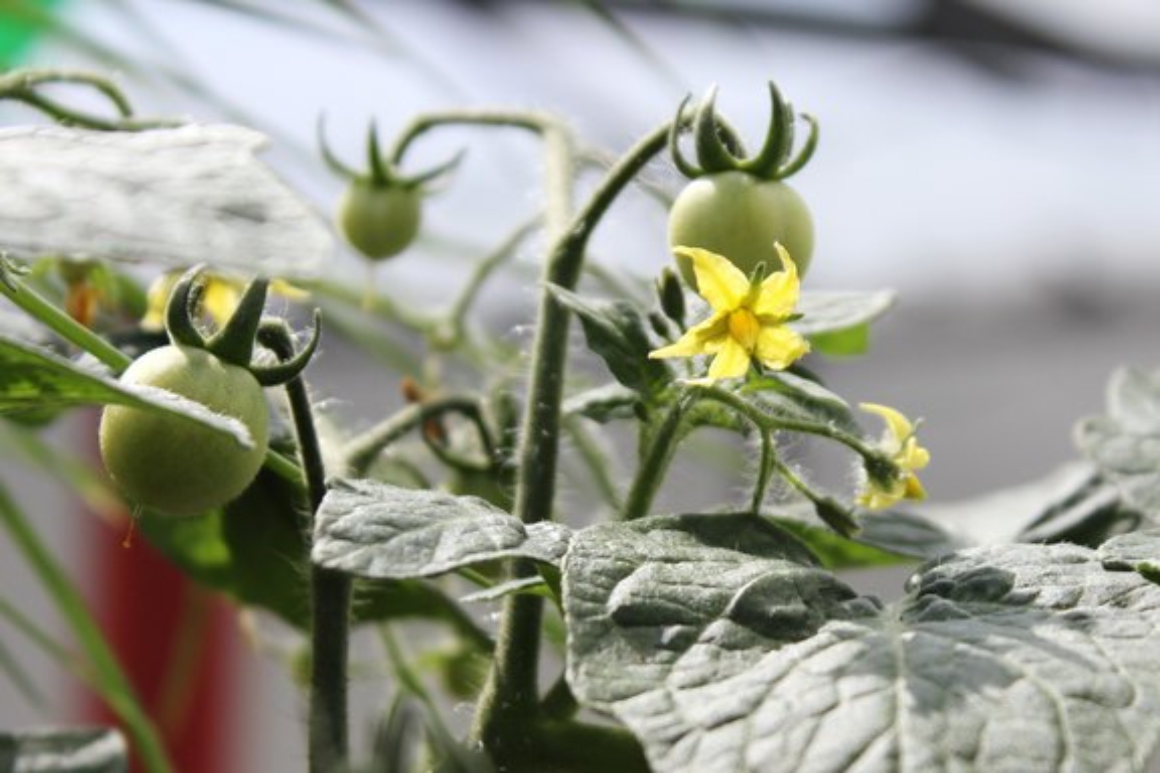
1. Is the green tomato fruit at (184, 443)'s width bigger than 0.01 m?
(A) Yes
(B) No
A
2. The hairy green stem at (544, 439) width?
0.006 m
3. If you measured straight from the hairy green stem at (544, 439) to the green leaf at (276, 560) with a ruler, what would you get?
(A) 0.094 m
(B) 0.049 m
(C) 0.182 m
A
